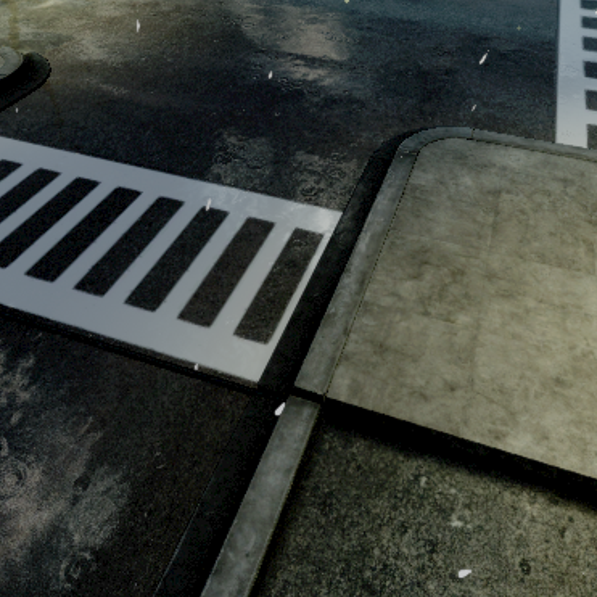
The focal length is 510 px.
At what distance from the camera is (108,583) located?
4.39 meters

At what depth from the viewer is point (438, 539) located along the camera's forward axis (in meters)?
4.59

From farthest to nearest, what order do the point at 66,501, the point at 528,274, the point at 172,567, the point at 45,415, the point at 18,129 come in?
the point at 18,129 → the point at 528,274 → the point at 45,415 → the point at 66,501 → the point at 172,567

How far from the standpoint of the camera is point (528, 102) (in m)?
8.99

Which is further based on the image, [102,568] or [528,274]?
[528,274]

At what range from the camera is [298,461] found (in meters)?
4.60

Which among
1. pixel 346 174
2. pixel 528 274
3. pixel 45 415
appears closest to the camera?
pixel 45 415

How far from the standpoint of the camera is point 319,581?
4466 millimetres

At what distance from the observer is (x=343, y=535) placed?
4.67 metres

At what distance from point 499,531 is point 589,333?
222 centimetres

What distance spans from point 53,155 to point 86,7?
6771 mm

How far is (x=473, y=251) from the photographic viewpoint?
6147mm

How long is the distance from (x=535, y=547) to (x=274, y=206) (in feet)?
16.4

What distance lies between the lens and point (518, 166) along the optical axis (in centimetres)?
725

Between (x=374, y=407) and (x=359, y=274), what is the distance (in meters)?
1.67

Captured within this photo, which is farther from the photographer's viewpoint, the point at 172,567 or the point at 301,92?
the point at 301,92

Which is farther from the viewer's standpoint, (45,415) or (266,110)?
(266,110)

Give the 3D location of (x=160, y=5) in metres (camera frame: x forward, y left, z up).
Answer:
(12.61, 3.47, 7.46)

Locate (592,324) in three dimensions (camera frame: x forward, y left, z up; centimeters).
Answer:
(537, -319, -26)

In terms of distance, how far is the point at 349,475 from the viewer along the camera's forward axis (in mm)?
4994

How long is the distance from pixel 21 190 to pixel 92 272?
88.8 inches

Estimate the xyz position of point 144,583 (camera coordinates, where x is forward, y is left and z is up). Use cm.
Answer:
(437, 116, -215)

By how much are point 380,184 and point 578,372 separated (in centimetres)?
375
